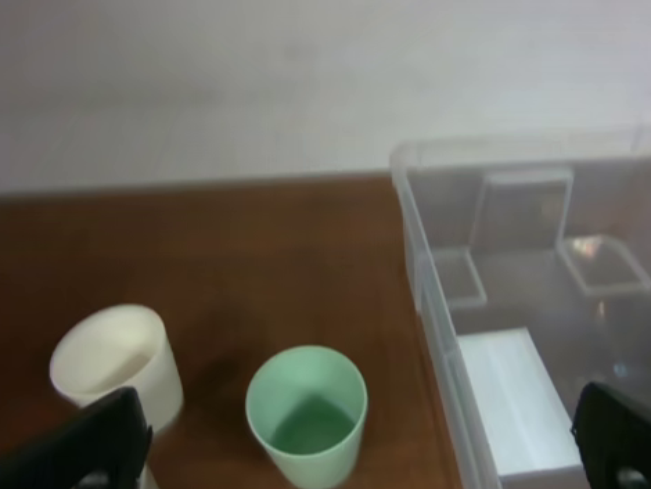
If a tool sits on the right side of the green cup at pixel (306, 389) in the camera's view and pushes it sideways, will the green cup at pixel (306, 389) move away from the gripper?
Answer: Yes
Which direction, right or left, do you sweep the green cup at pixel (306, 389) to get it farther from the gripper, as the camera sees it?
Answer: Left
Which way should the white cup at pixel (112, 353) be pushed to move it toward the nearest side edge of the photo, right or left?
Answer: Left
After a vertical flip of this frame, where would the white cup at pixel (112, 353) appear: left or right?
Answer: Left
